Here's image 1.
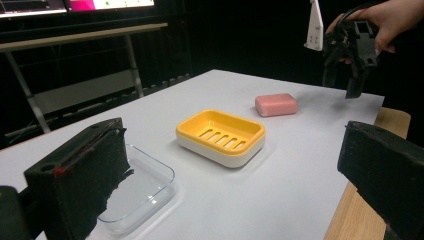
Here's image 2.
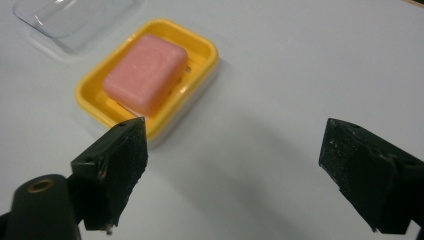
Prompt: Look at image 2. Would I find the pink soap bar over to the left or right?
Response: left

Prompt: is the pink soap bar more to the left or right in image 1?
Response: right

